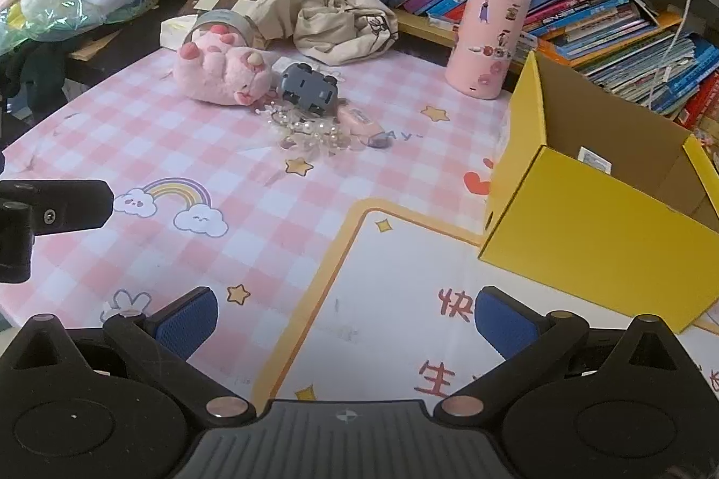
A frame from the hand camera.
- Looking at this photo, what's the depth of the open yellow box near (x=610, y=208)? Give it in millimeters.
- It's roughly 235 mm from the lens.
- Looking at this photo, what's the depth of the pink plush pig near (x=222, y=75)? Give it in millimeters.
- It's roughly 383 mm from the lens.
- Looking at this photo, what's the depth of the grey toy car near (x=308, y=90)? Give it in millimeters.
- It's roughly 389 mm from the lens.
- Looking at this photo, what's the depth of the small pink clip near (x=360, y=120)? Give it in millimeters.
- It's roughly 403 mm from the lens.
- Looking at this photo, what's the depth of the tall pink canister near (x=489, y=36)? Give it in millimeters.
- It's roughly 466 mm from the lens.
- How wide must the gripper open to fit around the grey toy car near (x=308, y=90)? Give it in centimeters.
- 6.4 cm wide.
